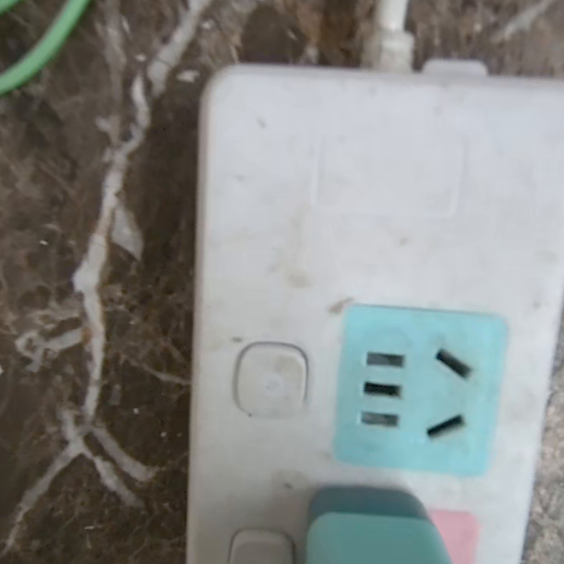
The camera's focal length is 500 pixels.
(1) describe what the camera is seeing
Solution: A slightly dirty white power strip with square switches, a teal socket and a teal plug near a pink panel lies on a brown veined surface, with a white cable at the top and a green cord-like loop in the upper left corner.
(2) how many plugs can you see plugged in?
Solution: There is one plug visible, at the bottom of the view.
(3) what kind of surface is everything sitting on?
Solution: It's mostly a dark brown, marble-look surface with white veins.
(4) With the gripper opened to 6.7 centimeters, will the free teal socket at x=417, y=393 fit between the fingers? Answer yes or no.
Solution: Yes.
